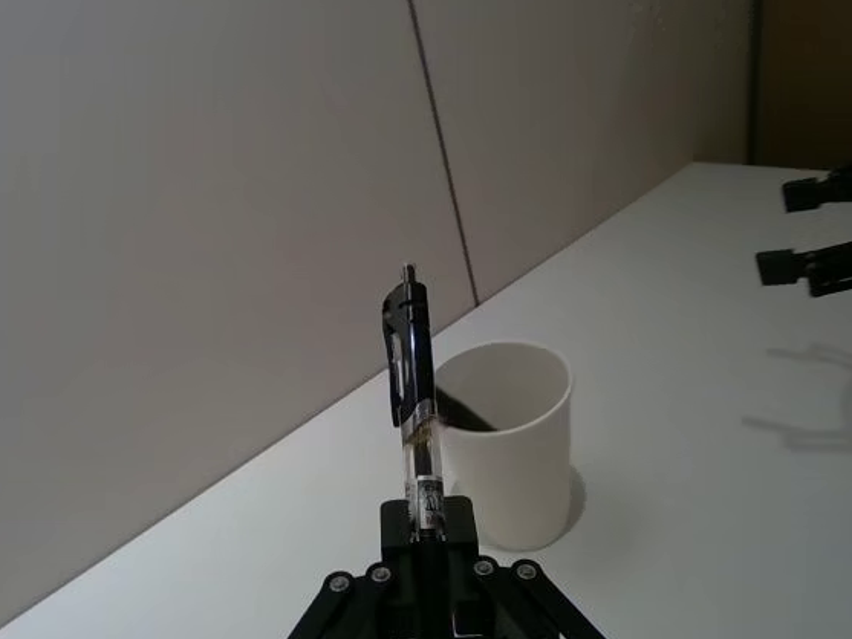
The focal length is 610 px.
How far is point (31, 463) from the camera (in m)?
0.41
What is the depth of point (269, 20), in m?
0.43
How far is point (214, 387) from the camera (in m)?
0.48
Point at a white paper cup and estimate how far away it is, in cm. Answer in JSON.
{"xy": [516, 384], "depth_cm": 38.2}
